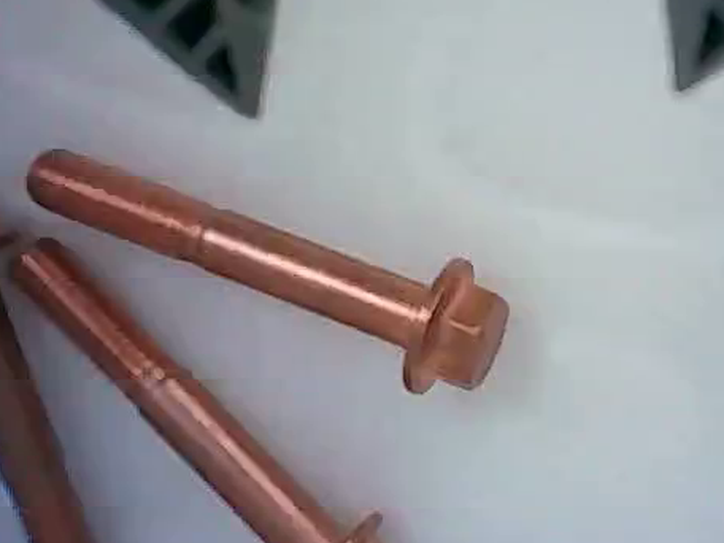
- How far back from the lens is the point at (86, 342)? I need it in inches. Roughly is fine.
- about 8 in
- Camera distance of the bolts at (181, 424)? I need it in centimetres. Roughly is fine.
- about 21 cm
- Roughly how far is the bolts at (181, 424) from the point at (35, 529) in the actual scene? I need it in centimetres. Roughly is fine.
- about 5 cm
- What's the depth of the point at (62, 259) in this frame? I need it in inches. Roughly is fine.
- about 9 in
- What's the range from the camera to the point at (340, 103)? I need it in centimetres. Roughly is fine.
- about 23 cm
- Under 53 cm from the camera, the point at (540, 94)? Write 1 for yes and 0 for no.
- 1
